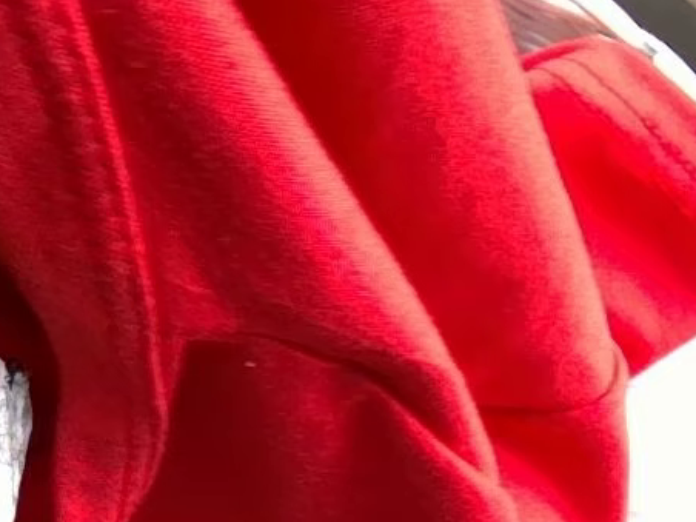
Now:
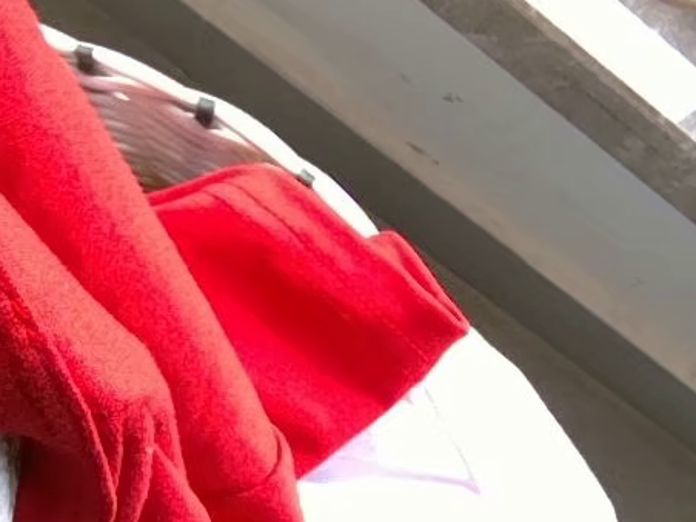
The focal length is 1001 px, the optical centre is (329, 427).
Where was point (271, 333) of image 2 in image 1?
[601, 228]
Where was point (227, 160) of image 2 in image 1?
[559, 32]
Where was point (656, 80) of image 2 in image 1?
out of view
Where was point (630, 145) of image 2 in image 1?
out of view
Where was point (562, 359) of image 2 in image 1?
out of view
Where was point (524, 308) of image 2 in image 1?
out of view
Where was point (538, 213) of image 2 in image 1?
out of view
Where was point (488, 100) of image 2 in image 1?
out of view
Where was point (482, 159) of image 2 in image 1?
out of view
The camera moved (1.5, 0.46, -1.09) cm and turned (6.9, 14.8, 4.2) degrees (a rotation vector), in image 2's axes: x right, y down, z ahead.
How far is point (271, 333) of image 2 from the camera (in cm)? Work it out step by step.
Match in image 1: (601, 228)
Lens distortion: small
Without the rotation = (601, 228) rotated by (-6.9, -14.8, -4.2) degrees = (324, 347)
Disparity in x = 324 − 271 = 53 px
Pixels from centre = 324 − 329 = -5 px
Depth = (focal length × move right − pixels from centre × move ahead) ÷ disparity = (1001 × 1.5 − (-5) × (-1.09)) ÷ 53 = (1501.5 − 5.45) ÷ 53 = 1496.05 ÷ 53 = 28.2 cm
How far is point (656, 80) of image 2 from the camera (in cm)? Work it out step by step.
Match in image 1: out of view, so can't triangulate
Depth ≈ 44.9 cm
